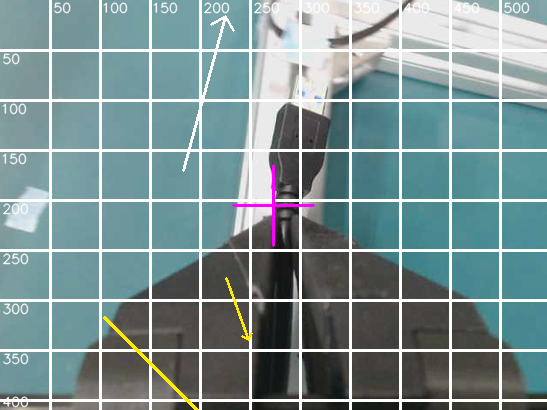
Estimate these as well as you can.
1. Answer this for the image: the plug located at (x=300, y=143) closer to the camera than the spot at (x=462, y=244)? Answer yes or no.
Yes.
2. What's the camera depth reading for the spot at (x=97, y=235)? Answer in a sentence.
The estimated depth of the spot at (x=97, y=235) from the camera is 8.4 inches.
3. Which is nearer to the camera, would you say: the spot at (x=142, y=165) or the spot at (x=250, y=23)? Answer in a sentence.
When the spot at (x=142, y=165) and the spot at (x=250, y=23) are compared by distance to the camera, the closer is the spot at (x=142, y=165).
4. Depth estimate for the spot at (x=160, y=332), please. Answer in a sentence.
The camera's distance to the spot at (x=160, y=332) comes out to 2.9 inches.
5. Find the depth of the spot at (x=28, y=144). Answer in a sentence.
The range from the camera to the spot at (x=28, y=144) is 8.7 inches.
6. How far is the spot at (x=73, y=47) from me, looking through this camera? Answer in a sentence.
The estimated depth of the spot at (x=73, y=47) from the camera is 9.5 inches.
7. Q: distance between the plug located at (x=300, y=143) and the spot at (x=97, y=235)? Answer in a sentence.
The segment joining the plug located at (x=300, y=143) and the spot at (x=97, y=235) has a length of 3.8 inches.
